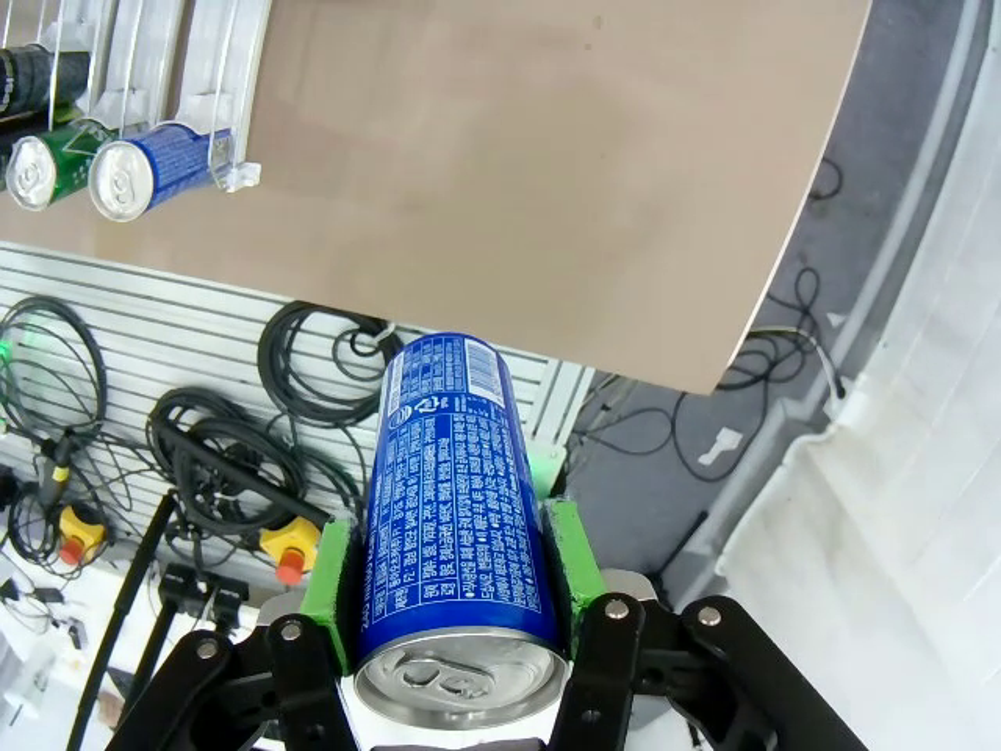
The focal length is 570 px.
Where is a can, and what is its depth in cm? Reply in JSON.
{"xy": [460, 634], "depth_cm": 10.1}
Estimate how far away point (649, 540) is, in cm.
191.7
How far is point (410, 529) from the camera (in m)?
0.126
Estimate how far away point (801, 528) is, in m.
1.528
